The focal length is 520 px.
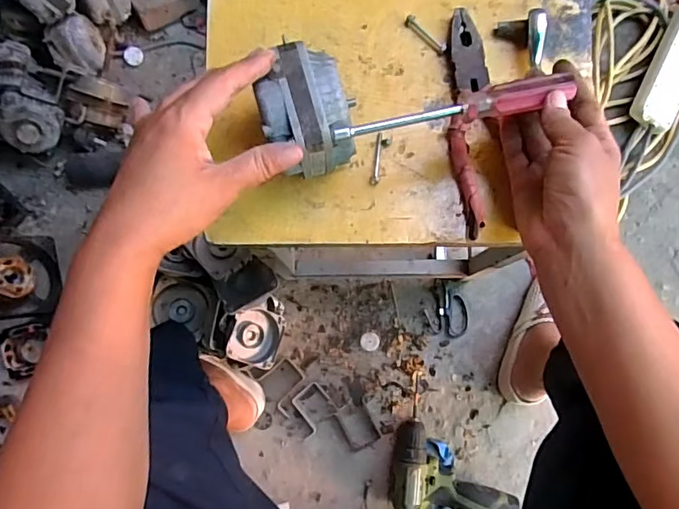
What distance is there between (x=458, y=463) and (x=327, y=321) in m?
0.312

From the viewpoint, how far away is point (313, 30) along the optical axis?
45.5 centimetres

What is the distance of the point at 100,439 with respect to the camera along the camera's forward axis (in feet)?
0.978

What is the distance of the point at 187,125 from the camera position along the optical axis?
0.324m

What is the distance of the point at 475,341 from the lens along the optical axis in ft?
2.770

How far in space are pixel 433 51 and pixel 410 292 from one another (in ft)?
1.553

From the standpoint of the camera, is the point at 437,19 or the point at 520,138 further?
the point at 437,19

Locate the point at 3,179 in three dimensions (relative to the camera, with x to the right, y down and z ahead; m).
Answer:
(-0.525, -0.115, 0.850)

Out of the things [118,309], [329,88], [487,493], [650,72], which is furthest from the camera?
[650,72]

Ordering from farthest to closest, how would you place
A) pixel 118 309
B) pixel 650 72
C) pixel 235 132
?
1. pixel 650 72
2. pixel 235 132
3. pixel 118 309

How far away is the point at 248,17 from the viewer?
1.492 ft

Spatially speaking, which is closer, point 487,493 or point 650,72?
point 487,493

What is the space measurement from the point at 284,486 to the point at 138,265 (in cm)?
60.6

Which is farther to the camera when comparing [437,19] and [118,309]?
[437,19]

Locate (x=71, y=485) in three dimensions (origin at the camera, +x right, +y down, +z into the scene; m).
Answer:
(-0.147, 0.128, 0.287)

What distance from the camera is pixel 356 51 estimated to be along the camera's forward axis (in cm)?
45.3

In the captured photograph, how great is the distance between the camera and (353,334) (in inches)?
33.20

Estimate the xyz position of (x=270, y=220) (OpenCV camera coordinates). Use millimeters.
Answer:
(-56, -27, 432)

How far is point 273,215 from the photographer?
432 mm

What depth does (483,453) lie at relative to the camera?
81.3 centimetres

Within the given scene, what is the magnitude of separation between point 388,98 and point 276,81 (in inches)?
4.79

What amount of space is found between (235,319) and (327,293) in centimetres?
17.6

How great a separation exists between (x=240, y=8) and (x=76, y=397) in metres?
0.337
